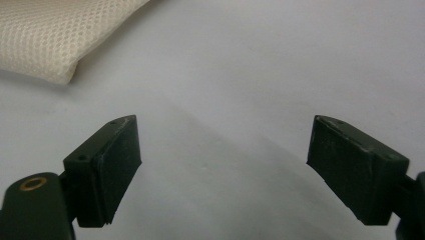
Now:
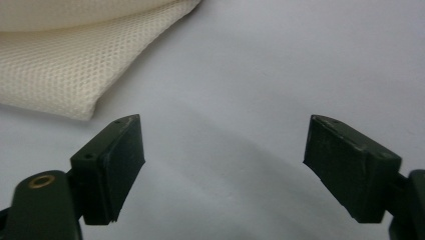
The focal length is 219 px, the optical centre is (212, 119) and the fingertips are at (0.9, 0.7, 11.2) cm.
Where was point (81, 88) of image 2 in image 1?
[58, 49]
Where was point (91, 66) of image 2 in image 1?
[70, 27]
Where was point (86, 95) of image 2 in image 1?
[63, 56]
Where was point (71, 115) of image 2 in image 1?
[46, 77]
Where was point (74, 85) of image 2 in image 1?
[50, 46]
